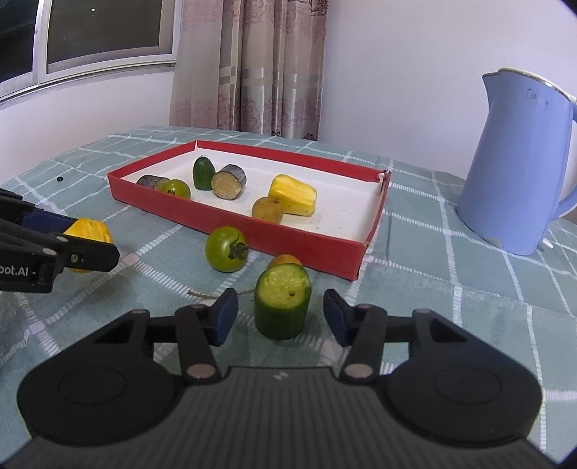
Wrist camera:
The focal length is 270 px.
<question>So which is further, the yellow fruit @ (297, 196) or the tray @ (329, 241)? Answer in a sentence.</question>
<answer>Of the yellow fruit @ (297, 196) and the tray @ (329, 241), the one sitting further away is the yellow fruit.</answer>
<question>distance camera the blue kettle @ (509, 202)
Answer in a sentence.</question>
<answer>The estimated depth of the blue kettle @ (509, 202) from the camera is 239 millimeters.</answer>
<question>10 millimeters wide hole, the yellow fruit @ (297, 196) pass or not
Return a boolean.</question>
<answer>False</answer>
